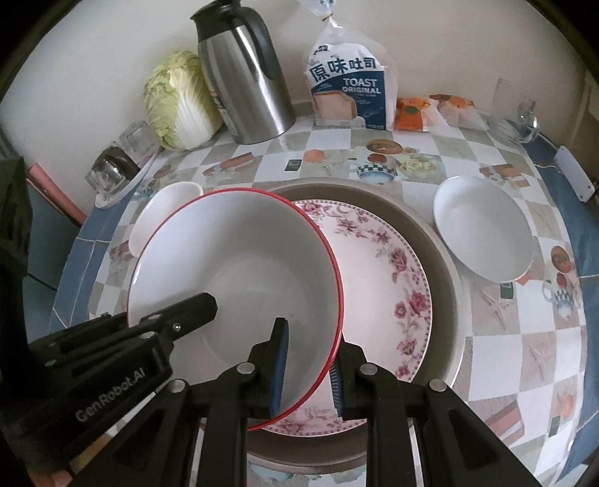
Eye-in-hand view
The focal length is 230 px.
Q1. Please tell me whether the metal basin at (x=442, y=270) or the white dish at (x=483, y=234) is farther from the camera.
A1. The white dish

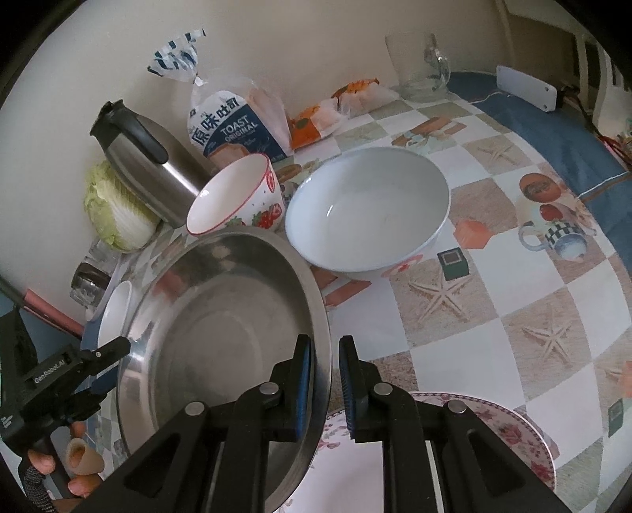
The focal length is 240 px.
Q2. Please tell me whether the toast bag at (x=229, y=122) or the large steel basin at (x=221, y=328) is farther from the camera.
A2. The toast bag

